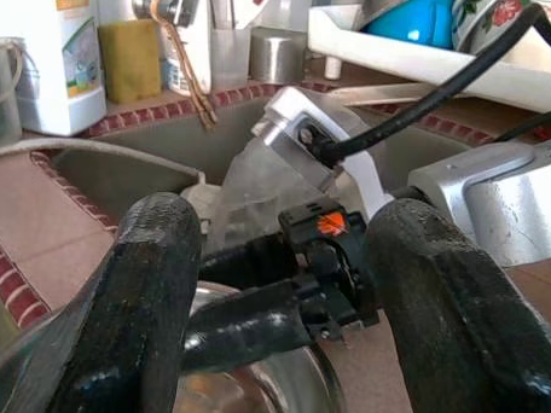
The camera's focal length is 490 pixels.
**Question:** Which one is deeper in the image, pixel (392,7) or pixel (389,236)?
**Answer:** Pixel (392,7)

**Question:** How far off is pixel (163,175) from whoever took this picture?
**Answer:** Around 56.4 centimeters

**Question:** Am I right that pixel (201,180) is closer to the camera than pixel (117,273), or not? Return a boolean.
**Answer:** False

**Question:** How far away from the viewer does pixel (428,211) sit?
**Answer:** Around 9.7 centimeters

